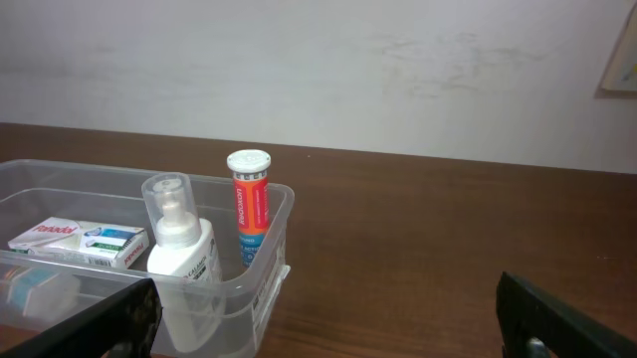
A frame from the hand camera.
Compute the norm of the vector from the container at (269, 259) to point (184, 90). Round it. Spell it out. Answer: Fifty-three centimetres.
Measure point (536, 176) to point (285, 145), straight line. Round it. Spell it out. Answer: Forty-five centimetres.
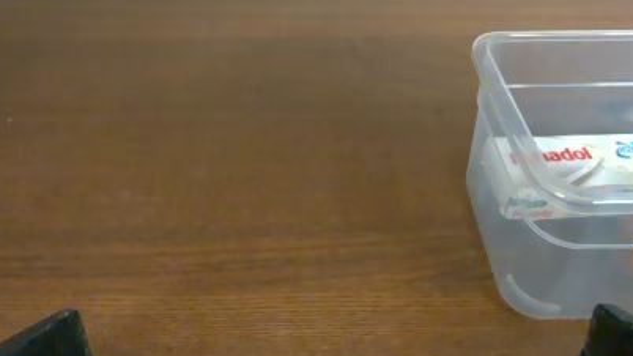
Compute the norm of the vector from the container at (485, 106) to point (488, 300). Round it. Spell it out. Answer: Ten centimetres.
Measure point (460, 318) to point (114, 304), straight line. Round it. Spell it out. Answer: Eighteen centimetres.
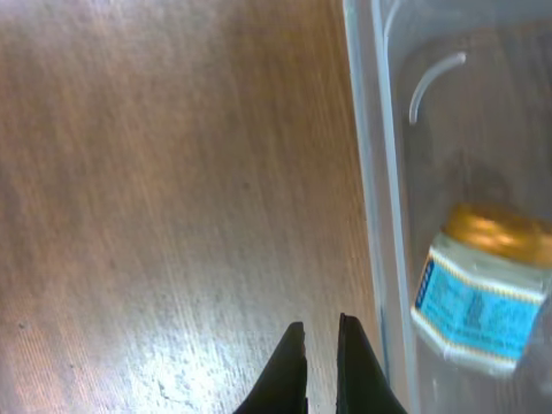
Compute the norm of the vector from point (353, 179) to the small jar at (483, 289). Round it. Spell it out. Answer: Seven centimetres.
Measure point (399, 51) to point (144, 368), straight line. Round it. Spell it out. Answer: Twenty centimetres.
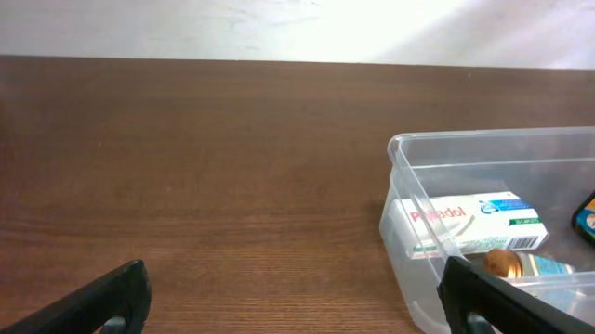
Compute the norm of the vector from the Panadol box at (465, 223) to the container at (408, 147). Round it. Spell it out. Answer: Eight centimetres.
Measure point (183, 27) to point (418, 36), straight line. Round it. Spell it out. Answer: Forty-five centimetres.
